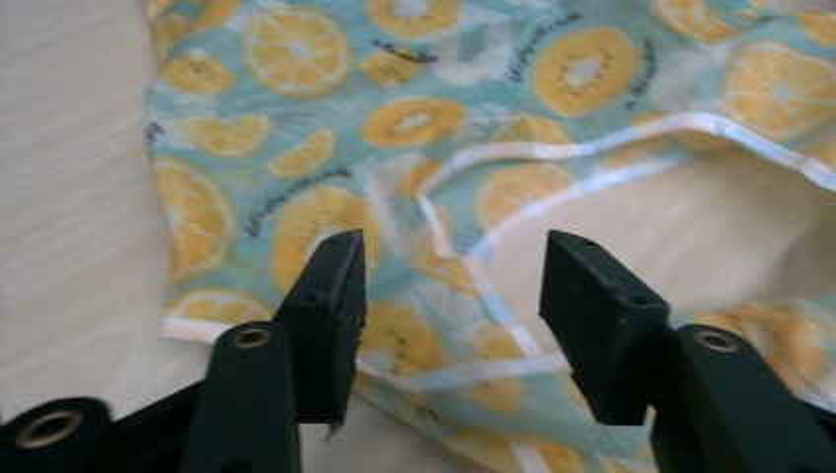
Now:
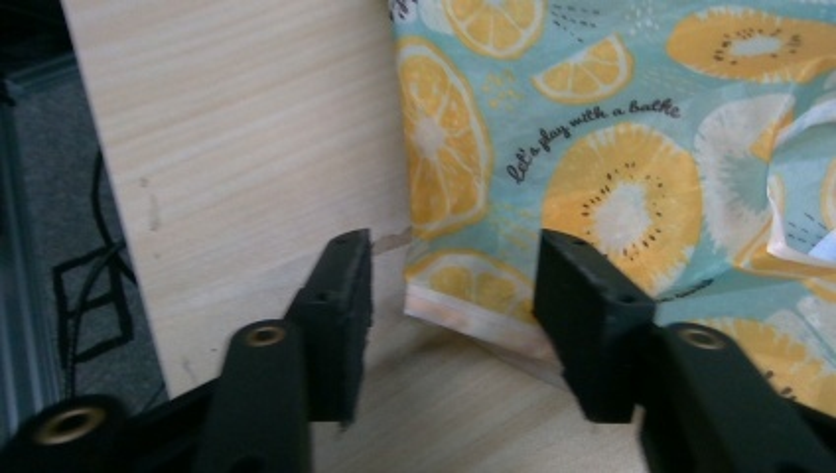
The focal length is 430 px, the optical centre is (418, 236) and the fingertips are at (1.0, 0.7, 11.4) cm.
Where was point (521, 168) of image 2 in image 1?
[255, 227]
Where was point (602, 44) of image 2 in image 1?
[317, 134]
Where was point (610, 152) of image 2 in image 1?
[313, 207]
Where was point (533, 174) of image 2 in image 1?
[263, 230]
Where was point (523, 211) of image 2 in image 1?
[258, 256]
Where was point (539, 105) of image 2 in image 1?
[267, 183]
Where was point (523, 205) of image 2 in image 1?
[258, 252]
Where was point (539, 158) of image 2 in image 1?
[266, 218]
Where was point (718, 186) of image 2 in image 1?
[389, 217]
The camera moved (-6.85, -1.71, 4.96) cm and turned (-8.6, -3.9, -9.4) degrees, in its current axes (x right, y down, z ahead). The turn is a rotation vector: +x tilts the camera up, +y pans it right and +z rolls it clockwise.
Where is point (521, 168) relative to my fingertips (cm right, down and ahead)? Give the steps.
In image 1: (255, 227)
Lens distortion: small
With the camera's turn undone = (255, 227) rotated by (8.6, 3.9, 9.4) degrees = (294, 139)
Shift in x = 294 − 521 = -227 px
Pixels from centre = 294 − 418 = -124 px
Depth = (focal length × move right − pixels from centre × move ahead) ÷ shift = (430 × (-6.85) − (-124) × 4.96) ÷ (-227) = (-2945.5 − (-615.04)) ÷ (-227) = -2330.46 ÷ (-227) = 10.3 cm
Right of the camera = (x − centre x) × depth ÷ focal length = (521 − 418) × 10.3 ÷ 430 = 2.5 cm
Down from the camera = (y − centre y) × depth ÷ focal length = (168 − 236) × 10.3 ÷ 430 = -1.6 cm
Offset = (right, down, depth) − fingertips = (2.5, -1.6, 10.3) − (1.0, 0.7, 11.4) = (1.5, -2.3, -1.1) cm
Between the fingers? no
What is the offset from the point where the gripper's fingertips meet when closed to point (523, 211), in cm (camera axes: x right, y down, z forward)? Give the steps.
In image 1: (258, 256)
Lens distortion: small
With the camera's turn undone = (258, 256) rotated by (8.6, 3.9, 9.4) degrees = (293, 168)
Shift in x = 293 − 523 = -230 px
Pixels from centre = 293 − 418 = -125 px
Depth = (focal length × move right − pixels from centre × move ahead) ÷ shift = (430 × (-6.85) − (-125) × 4.96) ÷ (-230) = (-2945.5 − (-620)) ÷ (-230) = -2325.5 ÷ (-230) = 10.1 cm
Right of the camera = (x − centre x) × depth ÷ focal length = (523 − 418) × 10.1 ÷ 430 = 2.5 cm
Down from the camera = (y − centre y) × depth ÷ focal length = (211 − 236) × 10.1 ÷ 430 = -0.6 cm
Offset = (right, down, depth) − fingertips = (2.5, -0.6, 10.1) − (1.0, 0.7, 11.4) = (1.5, -1.3, -1.3) cm
Between the fingers? maybe
